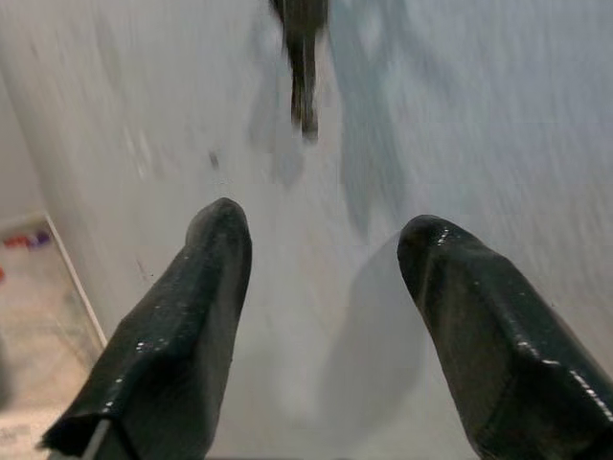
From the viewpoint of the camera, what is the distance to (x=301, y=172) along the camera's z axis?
14.0cm

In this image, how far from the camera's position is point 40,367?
0.956m

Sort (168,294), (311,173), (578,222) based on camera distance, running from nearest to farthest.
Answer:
(168,294)
(578,222)
(311,173)

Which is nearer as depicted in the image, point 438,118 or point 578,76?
point 578,76

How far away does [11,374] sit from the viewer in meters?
0.937

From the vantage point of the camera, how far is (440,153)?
0.338ft

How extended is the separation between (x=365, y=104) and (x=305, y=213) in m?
0.048

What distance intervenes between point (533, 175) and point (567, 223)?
0.043ft

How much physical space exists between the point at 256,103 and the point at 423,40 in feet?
0.218

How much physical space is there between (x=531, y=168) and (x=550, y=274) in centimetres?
2.6

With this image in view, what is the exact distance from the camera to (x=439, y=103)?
0.100 m

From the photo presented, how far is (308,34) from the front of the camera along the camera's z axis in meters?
0.113

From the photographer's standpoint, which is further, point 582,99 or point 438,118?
point 438,118

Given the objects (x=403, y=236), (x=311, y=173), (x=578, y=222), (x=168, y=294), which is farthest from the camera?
(x=311, y=173)

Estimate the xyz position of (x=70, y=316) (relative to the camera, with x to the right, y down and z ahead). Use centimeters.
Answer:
(-64.0, 24.8, 103.9)

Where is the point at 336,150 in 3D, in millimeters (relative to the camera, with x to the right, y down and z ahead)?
(10, -24, 128)

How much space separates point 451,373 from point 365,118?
0.244ft

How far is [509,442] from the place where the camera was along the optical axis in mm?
64

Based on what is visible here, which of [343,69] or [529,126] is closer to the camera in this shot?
[529,126]

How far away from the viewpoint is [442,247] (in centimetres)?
8.5

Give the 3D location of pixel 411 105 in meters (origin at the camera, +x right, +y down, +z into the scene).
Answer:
(0.028, -0.032, 0.105)

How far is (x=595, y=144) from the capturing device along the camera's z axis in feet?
0.260

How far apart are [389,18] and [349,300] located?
9.2cm
